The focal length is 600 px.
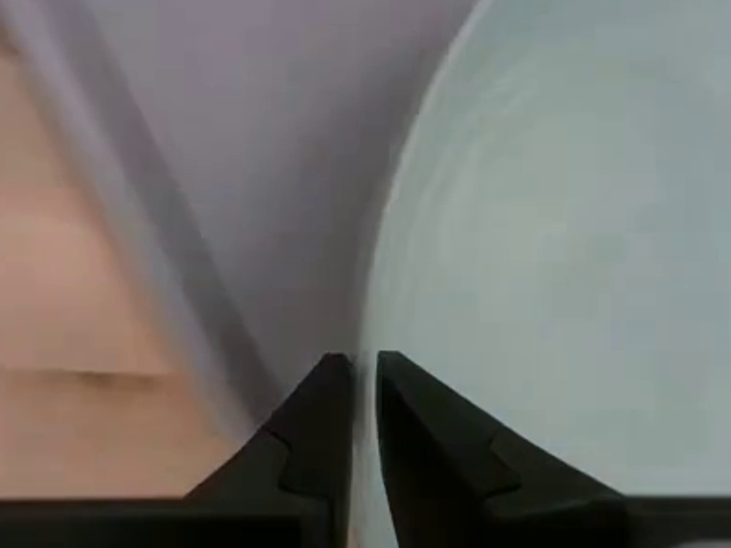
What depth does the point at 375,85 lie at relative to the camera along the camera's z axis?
0.198 metres

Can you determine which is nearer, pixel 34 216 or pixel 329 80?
pixel 34 216

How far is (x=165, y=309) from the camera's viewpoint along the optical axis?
17.3 cm

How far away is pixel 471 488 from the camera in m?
0.062

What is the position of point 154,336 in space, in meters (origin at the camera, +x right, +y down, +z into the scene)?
(-0.066, 0.020, 0.180)

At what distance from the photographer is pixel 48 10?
15.6cm

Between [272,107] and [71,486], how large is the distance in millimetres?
134

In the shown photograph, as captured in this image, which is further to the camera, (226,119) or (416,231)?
(226,119)

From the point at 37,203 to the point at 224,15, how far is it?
0.257 feet

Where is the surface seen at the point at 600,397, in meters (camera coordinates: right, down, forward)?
(0.065, 0.034, 0.173)

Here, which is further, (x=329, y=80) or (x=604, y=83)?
(x=329, y=80)

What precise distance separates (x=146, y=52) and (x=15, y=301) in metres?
0.082

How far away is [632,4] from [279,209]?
11.0 centimetres

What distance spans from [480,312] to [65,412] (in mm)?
126

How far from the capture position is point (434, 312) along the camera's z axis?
14.0cm

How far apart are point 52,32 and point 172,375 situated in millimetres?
106

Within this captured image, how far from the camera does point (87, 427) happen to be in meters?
0.177

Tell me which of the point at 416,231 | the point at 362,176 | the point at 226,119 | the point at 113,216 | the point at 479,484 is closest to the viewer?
the point at 479,484

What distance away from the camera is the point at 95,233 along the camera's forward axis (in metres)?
0.169

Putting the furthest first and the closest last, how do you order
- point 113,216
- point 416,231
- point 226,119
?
point 226,119, point 113,216, point 416,231

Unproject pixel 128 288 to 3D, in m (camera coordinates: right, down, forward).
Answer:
(-0.072, 0.004, 0.175)

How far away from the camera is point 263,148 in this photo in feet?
0.609

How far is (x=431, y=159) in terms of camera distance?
0.133 meters
